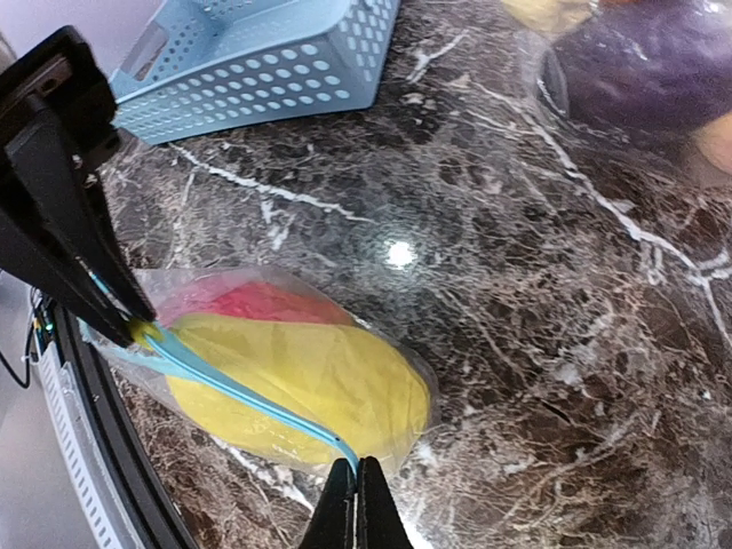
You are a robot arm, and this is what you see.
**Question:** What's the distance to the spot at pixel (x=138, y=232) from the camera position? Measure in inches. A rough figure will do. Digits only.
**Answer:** 13

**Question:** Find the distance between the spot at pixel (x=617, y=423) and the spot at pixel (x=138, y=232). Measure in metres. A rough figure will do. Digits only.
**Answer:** 0.40

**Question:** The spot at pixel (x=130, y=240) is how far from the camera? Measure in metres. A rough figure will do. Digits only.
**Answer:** 0.34

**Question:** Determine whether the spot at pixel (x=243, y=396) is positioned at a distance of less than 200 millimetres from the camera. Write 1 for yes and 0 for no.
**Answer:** 1

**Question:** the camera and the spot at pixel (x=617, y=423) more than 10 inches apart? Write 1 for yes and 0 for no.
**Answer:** 0

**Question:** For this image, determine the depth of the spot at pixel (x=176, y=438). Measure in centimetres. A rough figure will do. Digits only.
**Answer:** 24

